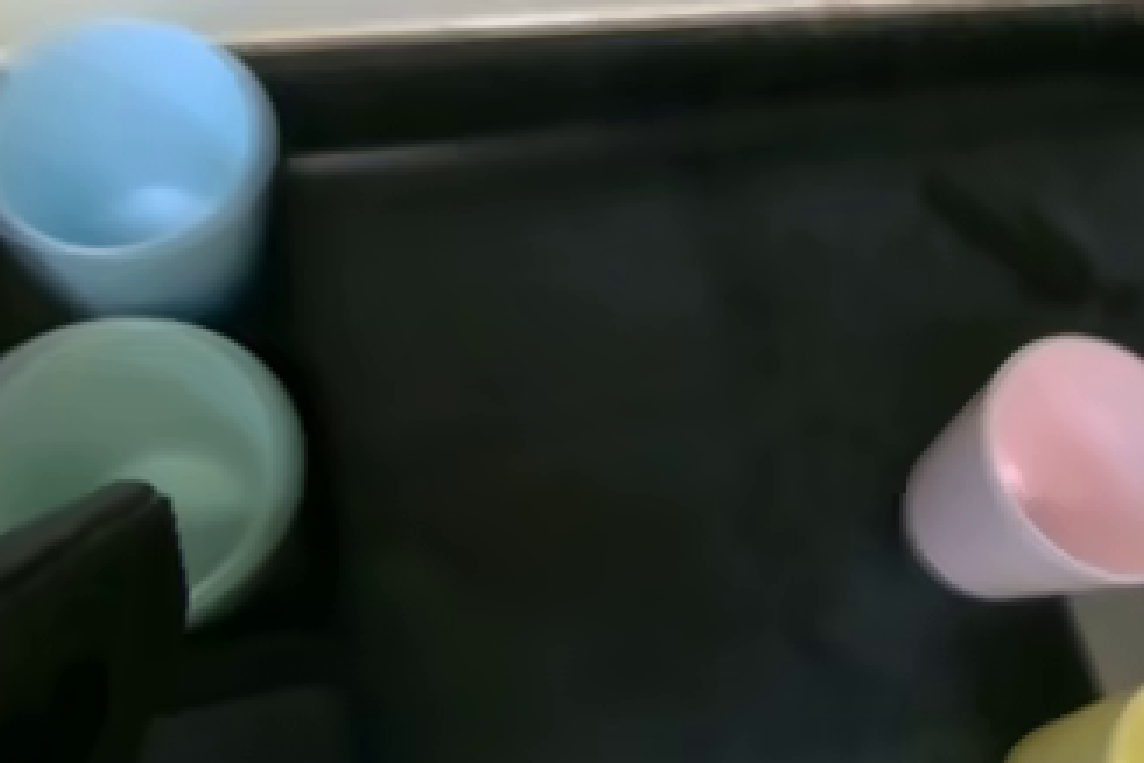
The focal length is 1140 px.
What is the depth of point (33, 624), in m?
0.080
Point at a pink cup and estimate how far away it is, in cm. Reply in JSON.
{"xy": [1068, 477], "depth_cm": 37.4}
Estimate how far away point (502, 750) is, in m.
0.336
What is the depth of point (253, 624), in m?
0.333
